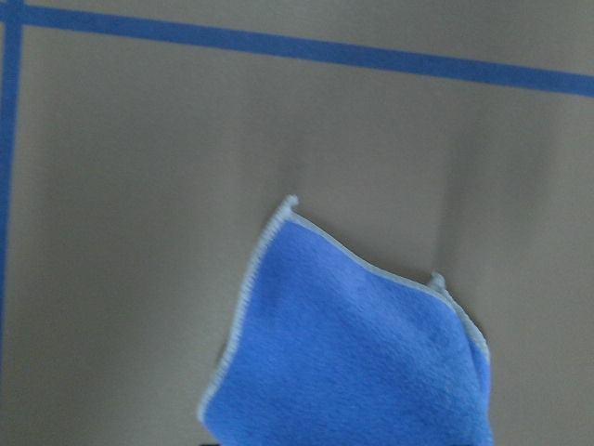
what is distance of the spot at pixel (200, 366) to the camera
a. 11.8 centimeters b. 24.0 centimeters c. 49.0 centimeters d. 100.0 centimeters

b

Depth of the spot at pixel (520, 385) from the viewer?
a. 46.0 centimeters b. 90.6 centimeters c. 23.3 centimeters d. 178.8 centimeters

c

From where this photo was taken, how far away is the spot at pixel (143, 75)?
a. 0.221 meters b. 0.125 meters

a

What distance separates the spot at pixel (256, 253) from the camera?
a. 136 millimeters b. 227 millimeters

b

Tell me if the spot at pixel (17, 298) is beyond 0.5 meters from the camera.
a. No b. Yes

a

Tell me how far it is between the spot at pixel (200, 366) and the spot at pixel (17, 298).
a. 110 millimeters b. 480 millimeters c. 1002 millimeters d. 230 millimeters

a

